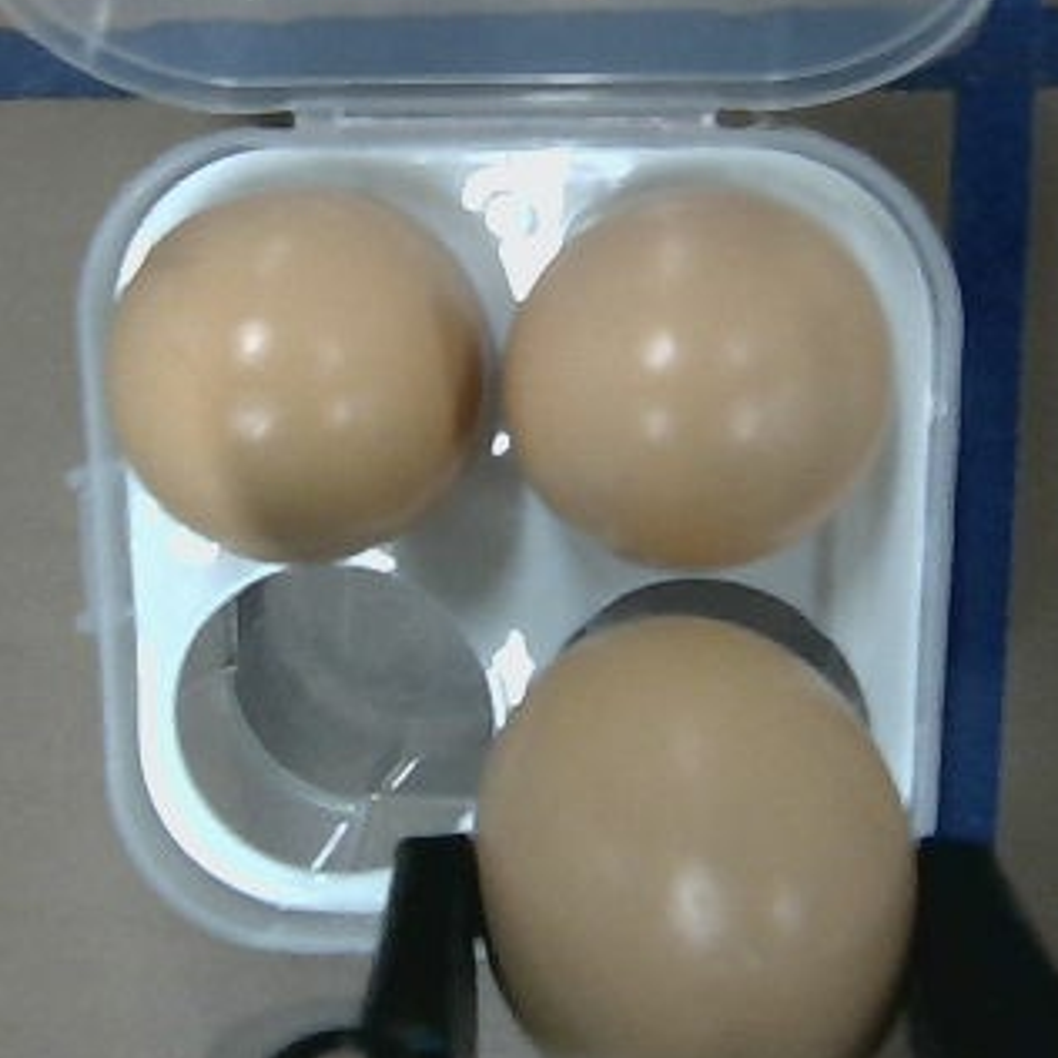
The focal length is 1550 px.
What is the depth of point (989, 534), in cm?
20.9
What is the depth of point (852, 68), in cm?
19.6
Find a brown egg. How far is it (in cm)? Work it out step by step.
Position in the image: (694, 875)
Opposite edges: (480, 878), (915, 878)
Size in the image = 915 - 480 = 435 px
True size: about 4.0 cm
Distance from the camera = focal length * true size / size in the image = 1550 * 4.0 / 435 = 14.3 cm
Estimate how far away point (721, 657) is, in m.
0.15
